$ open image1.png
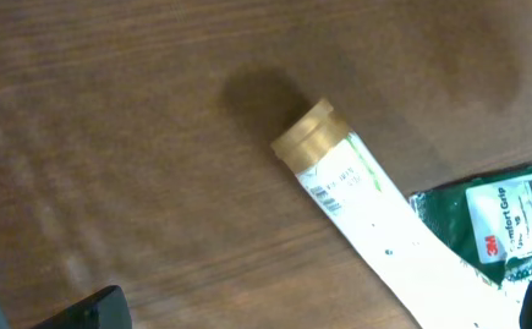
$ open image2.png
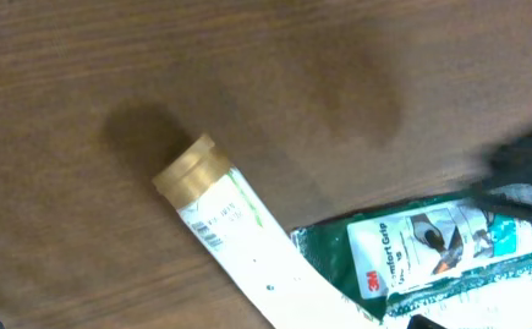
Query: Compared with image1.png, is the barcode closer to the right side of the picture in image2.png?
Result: No
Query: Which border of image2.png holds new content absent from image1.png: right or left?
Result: Right
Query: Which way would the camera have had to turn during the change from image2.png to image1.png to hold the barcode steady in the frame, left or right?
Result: Right
